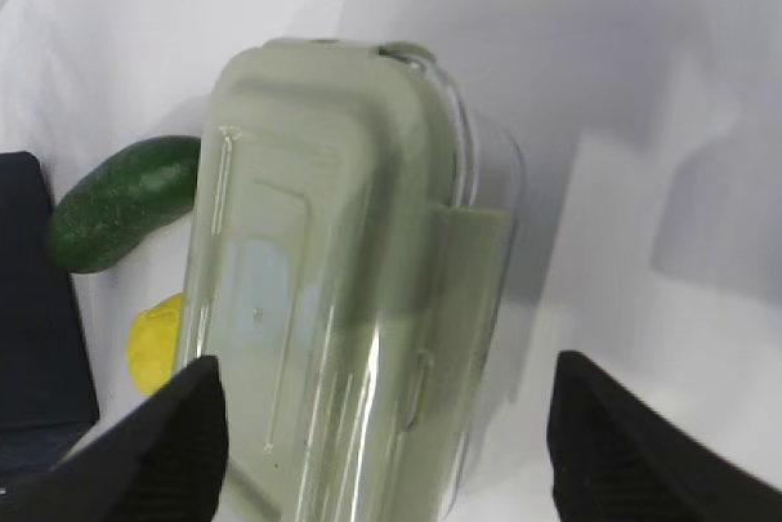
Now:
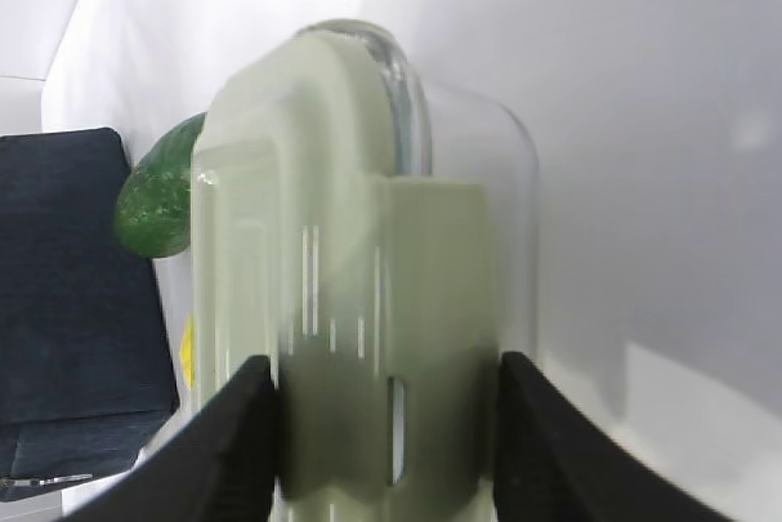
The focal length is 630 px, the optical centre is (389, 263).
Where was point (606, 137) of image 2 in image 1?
[485, 163]
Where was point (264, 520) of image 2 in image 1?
on the gripper
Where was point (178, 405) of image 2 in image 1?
[98, 416]
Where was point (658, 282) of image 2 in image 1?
[520, 263]
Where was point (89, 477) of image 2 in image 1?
[2, 493]
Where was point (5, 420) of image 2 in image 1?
out of view
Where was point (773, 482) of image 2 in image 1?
hidden
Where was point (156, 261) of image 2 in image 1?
[77, 279]
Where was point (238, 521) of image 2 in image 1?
on the gripper
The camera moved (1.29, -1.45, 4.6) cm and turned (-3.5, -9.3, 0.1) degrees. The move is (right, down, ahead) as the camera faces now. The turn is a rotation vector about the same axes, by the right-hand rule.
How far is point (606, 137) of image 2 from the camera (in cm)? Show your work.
Same point in image 1: (485, 163)
Lens distortion: small
With the camera's turn undone = (485, 163) rotated by (3.5, 9.3, -0.1) degrees = (595, 118)
Disparity in y = 118 - 137 = -19 px
Pixels from centre = 118 - 263 = -145 px
Depth = (focal length × move down - pixels from centre × move ahead) / disparity = (630 × (-1.45) - (-145) × 4.6) / (-19) = (-913.5 - (-667)) / (-19) = -246.5 / (-19) = 13.0 cm
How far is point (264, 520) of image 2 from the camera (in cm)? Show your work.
Same point in image 1: it moves with the camera, so can't triangulate
Depth ≈ 10.4 cm
